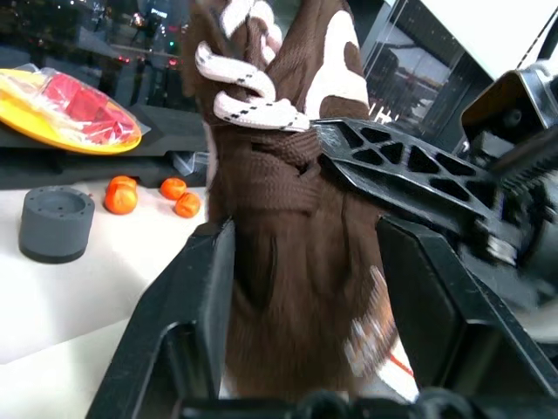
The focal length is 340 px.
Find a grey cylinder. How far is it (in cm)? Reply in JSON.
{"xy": [57, 223], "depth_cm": 32.6}
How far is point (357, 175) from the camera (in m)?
0.11
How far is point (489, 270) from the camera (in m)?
0.11
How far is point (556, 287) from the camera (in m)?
0.11
